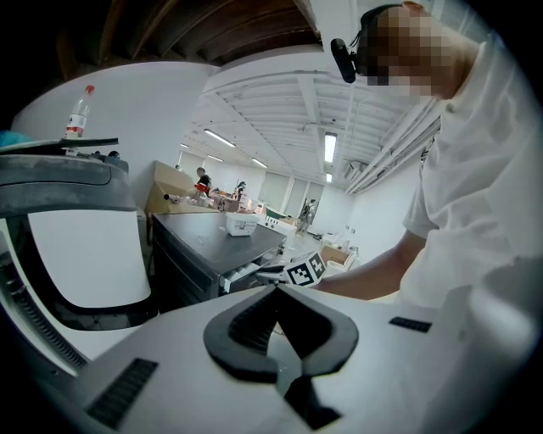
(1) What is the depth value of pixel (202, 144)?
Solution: approx. 172.2 inches
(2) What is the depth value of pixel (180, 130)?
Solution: approx. 43.7 inches
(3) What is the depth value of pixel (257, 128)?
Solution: approx. 114.0 inches
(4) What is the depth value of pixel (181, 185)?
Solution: approx. 46.6 inches
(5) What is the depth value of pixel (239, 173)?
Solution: approx. 192.1 inches
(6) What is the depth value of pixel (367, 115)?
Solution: approx. 49.9 inches
